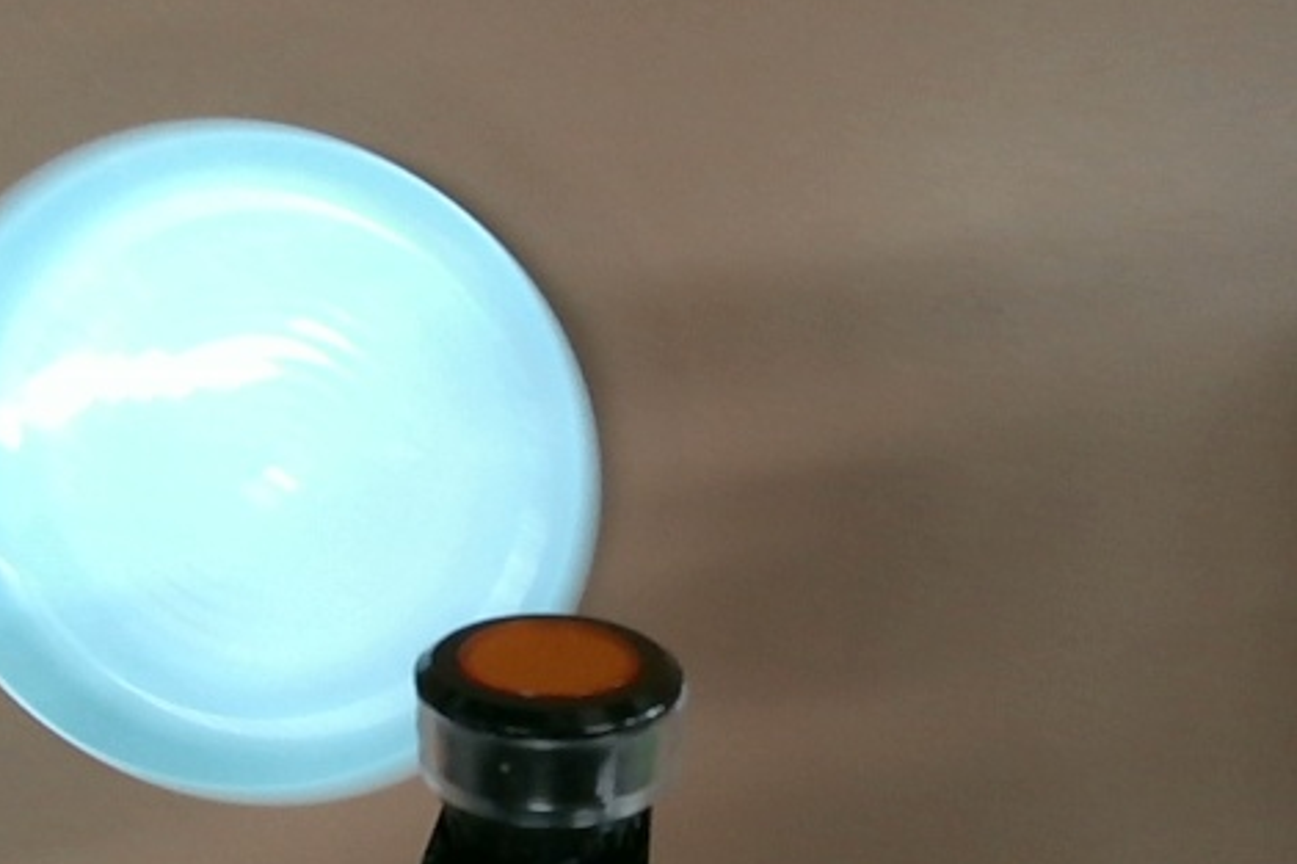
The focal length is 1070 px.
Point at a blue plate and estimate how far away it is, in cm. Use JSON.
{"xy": [246, 423], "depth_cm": 30.3}
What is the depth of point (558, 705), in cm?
12.7
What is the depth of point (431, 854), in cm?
13.3
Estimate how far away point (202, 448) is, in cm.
30.2
